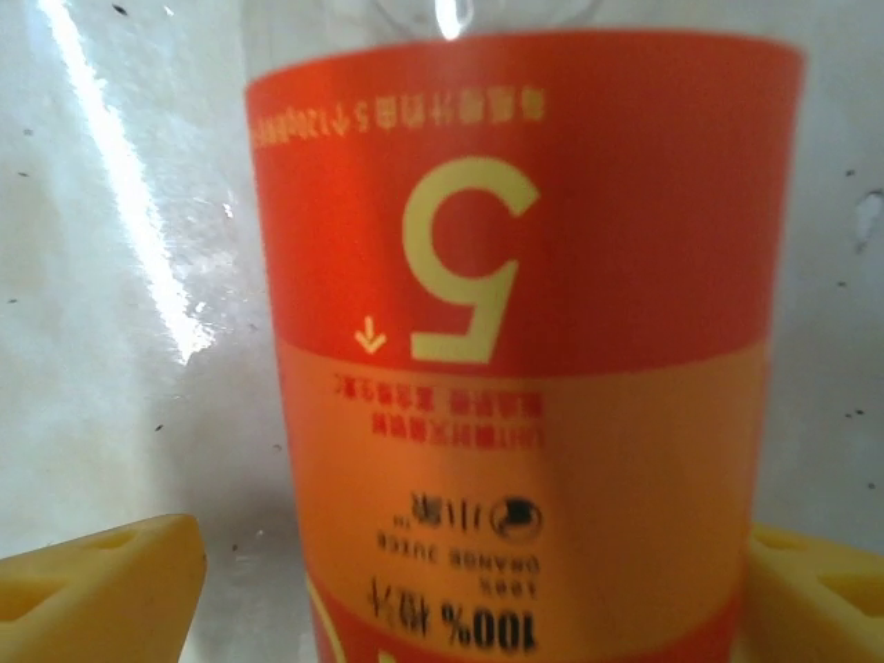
what move, relative to the hand itself, reaches the orange bottle seen at [525, 346]
7 mm right, 51 mm up and 25 mm back.
